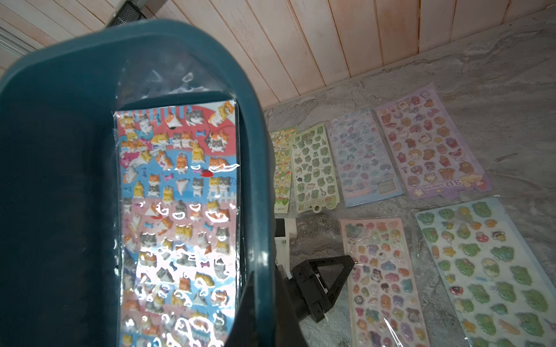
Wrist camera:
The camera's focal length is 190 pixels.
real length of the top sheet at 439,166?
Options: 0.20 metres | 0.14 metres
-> 0.20 metres
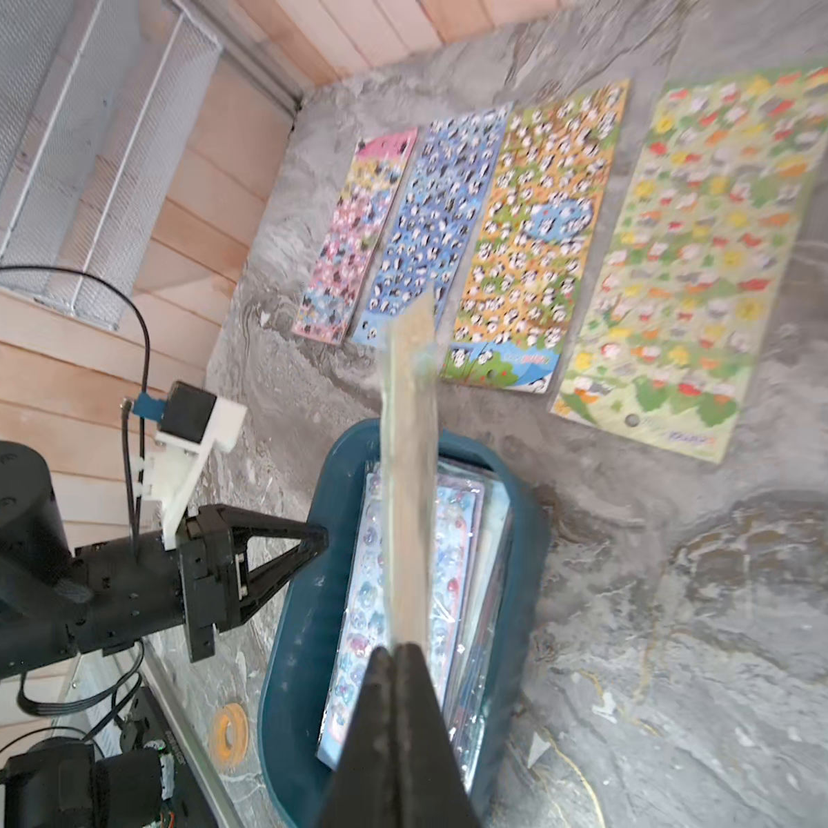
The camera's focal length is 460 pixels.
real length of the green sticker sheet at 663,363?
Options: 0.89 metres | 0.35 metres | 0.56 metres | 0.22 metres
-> 0.22 metres
